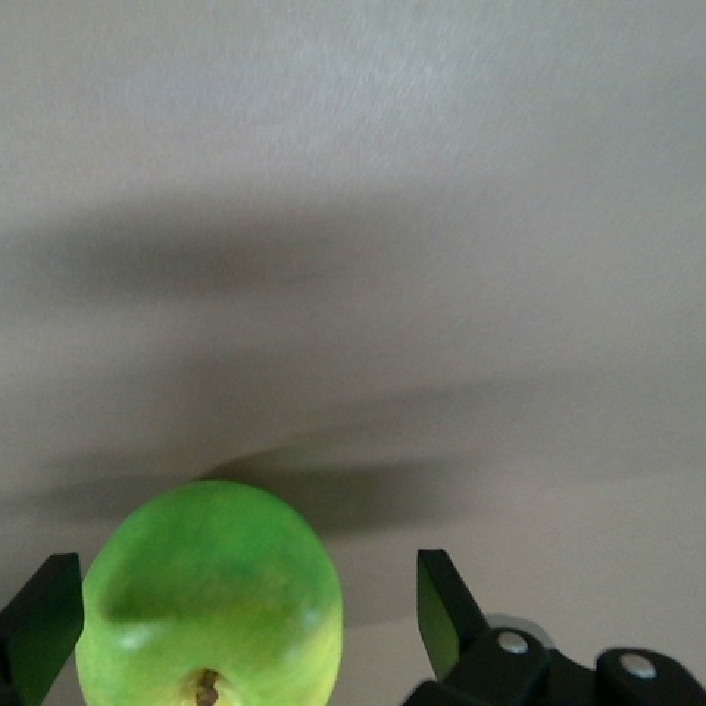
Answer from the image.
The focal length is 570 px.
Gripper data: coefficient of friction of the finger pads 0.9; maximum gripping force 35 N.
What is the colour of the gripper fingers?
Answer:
Black
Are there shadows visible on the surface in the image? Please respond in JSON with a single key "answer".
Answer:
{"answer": "yes"}
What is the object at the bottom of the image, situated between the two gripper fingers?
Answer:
The object is an apple.
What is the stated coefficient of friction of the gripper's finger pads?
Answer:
The stated coefficient of friction of the finger pads is 0.9.
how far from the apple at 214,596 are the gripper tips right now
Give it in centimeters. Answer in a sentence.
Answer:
The Euclidean distance from the gripper fingertips to the apple at 214,596 is 1.4 cm.
